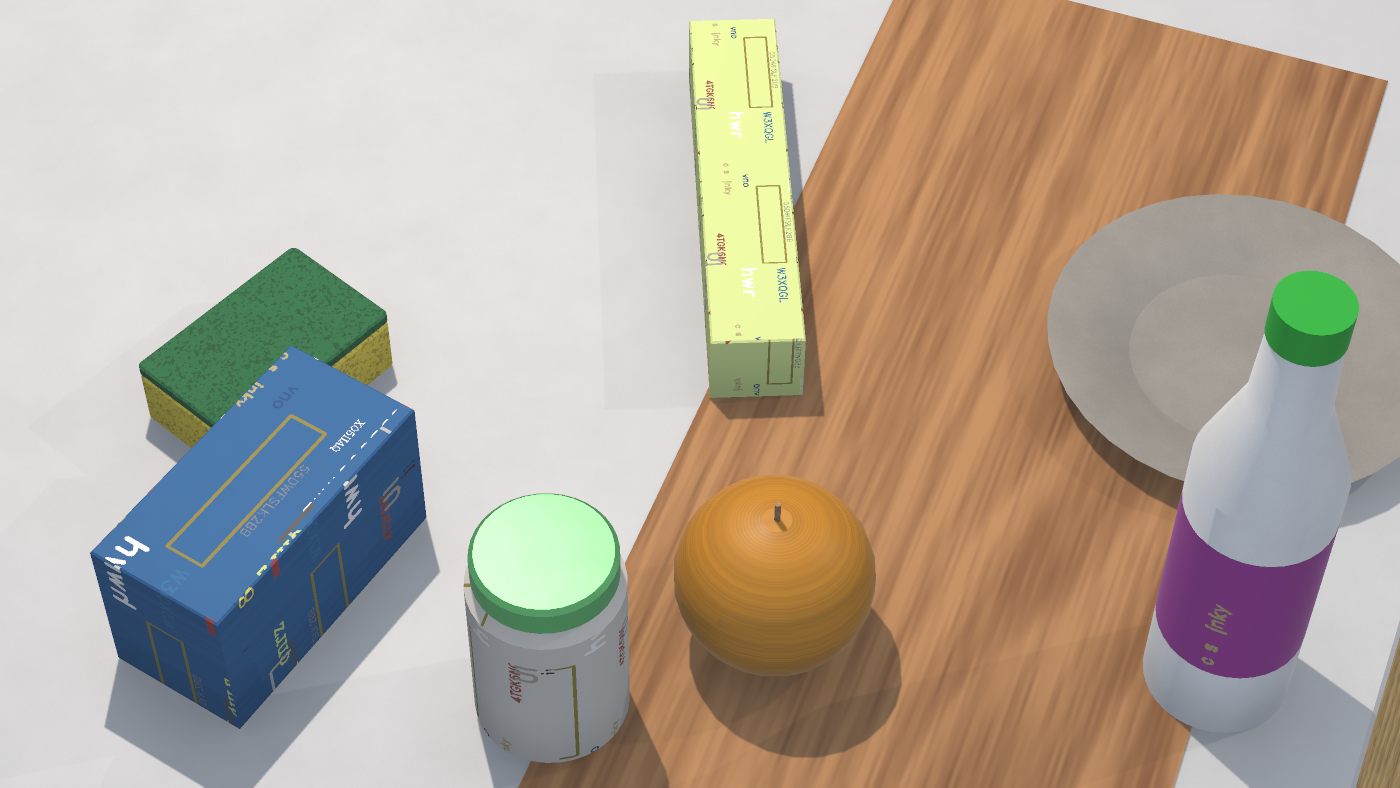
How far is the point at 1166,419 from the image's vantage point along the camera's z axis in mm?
1233

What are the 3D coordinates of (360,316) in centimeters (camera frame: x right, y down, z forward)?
(-14.9, -3.4, 122.7)

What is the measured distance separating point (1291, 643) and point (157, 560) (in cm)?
44.5

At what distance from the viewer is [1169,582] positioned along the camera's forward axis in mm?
1097

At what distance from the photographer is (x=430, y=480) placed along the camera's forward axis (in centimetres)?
121.6

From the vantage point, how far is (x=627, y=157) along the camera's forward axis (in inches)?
52.76

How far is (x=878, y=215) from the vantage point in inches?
51.82

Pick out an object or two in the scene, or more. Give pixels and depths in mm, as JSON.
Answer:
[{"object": "bottle", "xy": [1256, 520], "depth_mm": 1030}]

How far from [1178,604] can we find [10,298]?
55.0 centimetres

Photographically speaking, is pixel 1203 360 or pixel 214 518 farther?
pixel 1203 360

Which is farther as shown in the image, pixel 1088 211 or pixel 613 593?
pixel 1088 211

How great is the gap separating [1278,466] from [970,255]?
310mm

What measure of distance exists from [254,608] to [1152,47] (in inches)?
21.90

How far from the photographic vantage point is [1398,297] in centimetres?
126.7

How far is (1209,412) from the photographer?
48.72 inches

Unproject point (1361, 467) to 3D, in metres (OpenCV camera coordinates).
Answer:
(0.284, 0.032, 1.203)

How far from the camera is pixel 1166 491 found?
1.215 m
